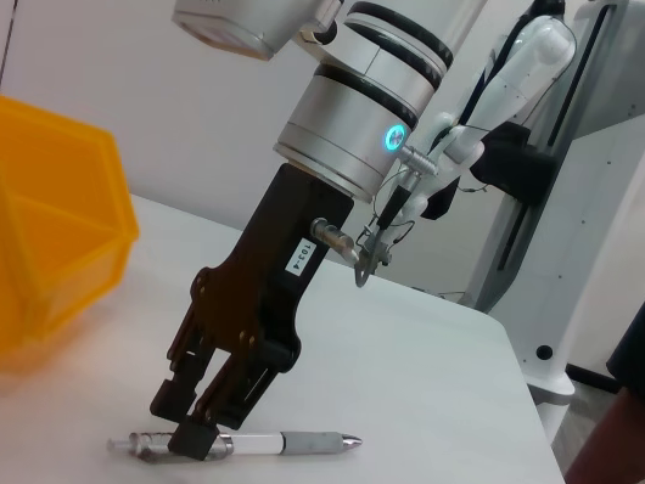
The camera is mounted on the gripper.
The nearer to the camera, of pixel (499, 198) and the yellow trash can at pixel (26, 247), is the yellow trash can at pixel (26, 247).
Along the camera's viewing axis, the pen at pixel (245, 445) is 0.406 m out.
The photo places pixel (175, 400) at a depth of 0.374 m.
The real-world distance between the yellow trash can at pixel (26, 247) and the pen at pixel (245, 445) is approximately 0.155 m.
